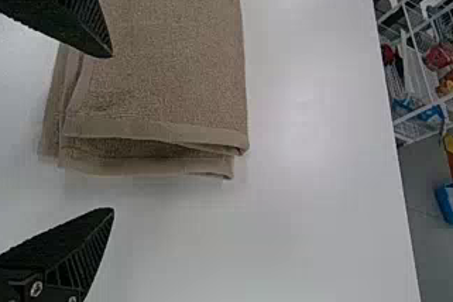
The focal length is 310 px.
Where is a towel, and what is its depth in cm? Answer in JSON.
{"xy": [146, 115], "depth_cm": 25.7}
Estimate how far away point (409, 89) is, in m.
1.835
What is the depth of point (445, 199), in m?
1.714
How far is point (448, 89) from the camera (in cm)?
141.8
